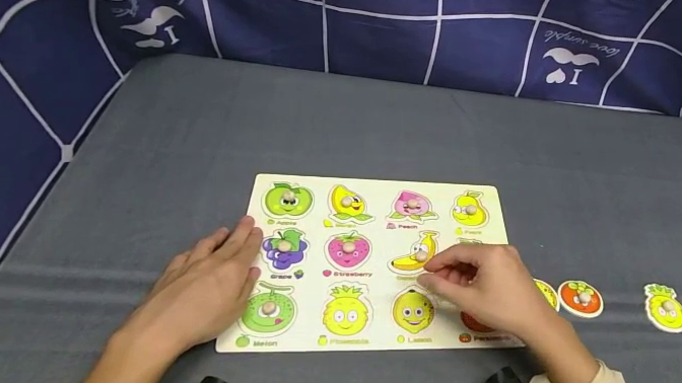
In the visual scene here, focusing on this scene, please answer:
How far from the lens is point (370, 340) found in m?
0.461

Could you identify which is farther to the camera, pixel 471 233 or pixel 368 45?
pixel 368 45

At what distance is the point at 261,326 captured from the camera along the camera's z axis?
470mm

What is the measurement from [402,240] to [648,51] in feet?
1.584

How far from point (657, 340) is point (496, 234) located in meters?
0.217

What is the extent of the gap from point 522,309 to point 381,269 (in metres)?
0.173

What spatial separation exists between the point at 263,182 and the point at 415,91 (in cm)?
28.6

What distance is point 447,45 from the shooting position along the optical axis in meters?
0.645

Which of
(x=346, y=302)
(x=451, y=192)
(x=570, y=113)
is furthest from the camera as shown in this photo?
(x=570, y=113)

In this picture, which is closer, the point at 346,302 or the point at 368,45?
the point at 346,302

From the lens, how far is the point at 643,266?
1.706 feet

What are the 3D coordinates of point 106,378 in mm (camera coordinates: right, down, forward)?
(-160, 146, 380)

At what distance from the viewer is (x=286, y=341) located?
0.464m

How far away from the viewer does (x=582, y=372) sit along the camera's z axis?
35.3 centimetres

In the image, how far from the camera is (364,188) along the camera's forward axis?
577mm

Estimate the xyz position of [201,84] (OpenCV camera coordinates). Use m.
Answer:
(-0.186, -0.164, 0.689)

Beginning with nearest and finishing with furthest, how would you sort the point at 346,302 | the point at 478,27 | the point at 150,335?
the point at 150,335, the point at 346,302, the point at 478,27

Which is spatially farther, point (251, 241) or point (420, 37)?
point (420, 37)

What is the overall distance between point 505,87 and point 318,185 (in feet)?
1.179

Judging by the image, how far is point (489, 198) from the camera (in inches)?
22.45

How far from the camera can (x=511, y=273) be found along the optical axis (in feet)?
1.258

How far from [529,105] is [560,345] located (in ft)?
1.537

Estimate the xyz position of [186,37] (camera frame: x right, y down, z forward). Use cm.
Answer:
(-20.9, -23.9, 70.1)
